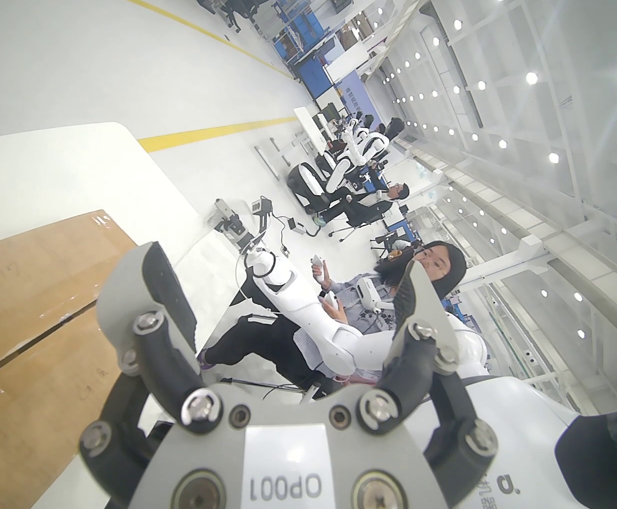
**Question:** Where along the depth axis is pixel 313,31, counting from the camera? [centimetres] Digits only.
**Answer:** 555

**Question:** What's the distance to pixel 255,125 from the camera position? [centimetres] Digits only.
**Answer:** 305

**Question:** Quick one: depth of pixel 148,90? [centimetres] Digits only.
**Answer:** 163

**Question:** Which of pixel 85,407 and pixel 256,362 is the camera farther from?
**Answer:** pixel 256,362

